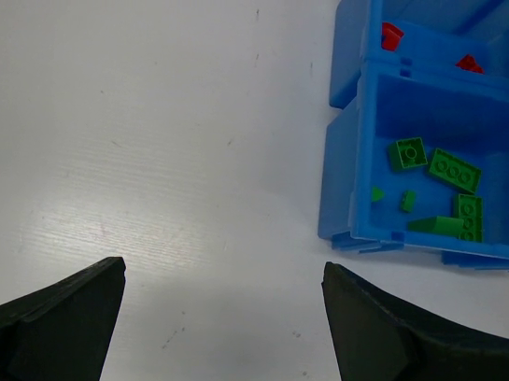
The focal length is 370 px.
1. If the gripper visits the green lego seen at column 446, row 167 and then comes home, is the homeward part of the trip rightward as seen from the wrist camera?
No
2. For a grab at the centre of this view, which way should the robot correct to get the green lego seen at column 446, row 167, left or right?
Right
